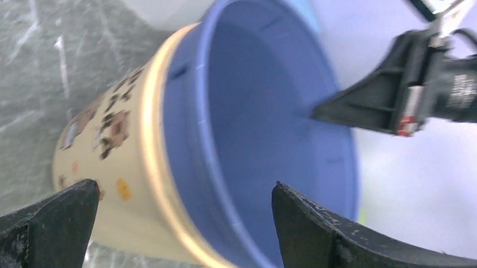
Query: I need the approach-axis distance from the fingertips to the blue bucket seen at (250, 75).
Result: 219 mm
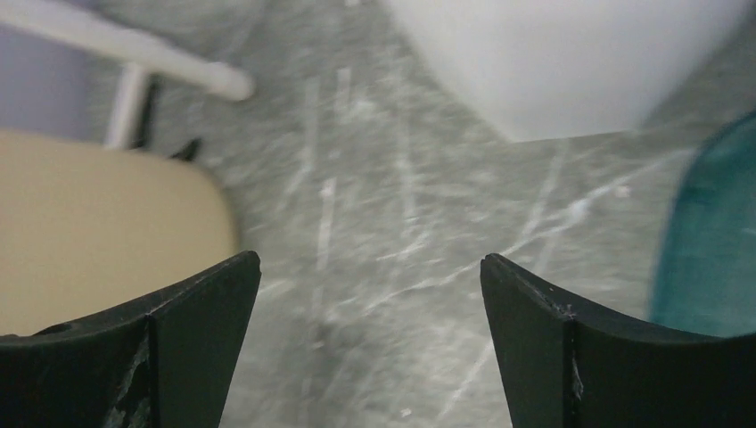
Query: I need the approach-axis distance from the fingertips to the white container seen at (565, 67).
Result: 200 mm
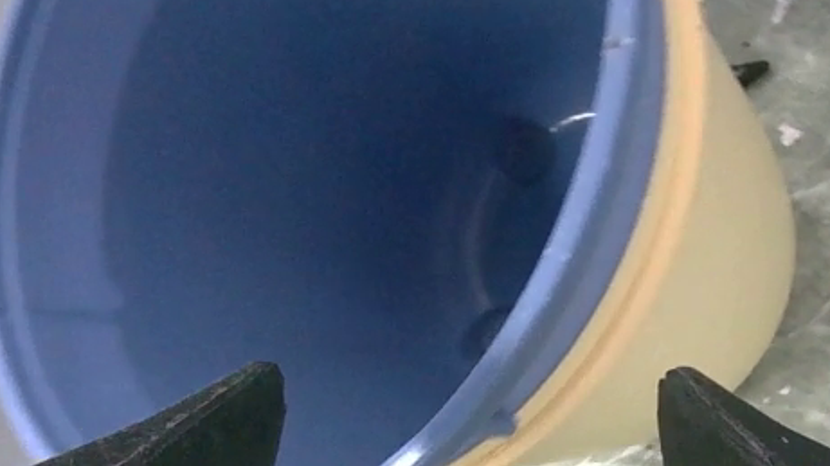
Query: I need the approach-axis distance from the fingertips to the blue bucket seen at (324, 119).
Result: 211 mm
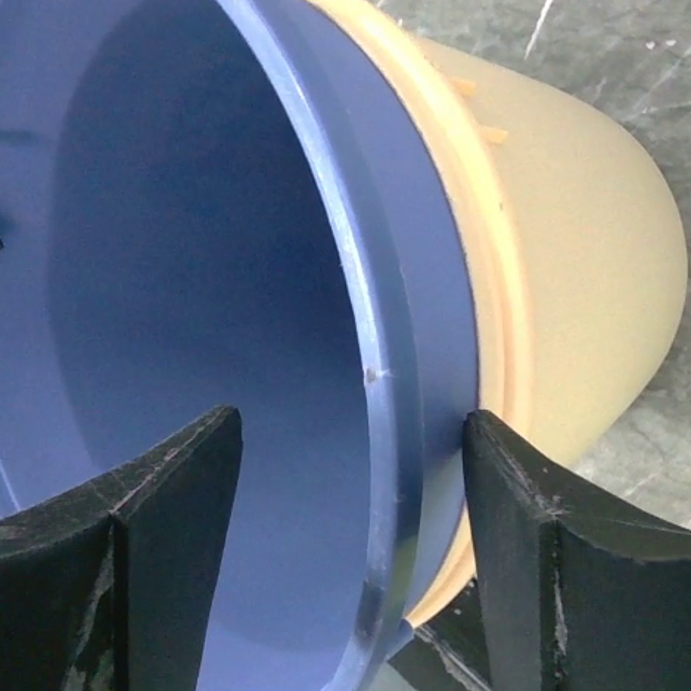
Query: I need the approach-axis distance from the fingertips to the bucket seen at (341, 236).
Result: 11 mm
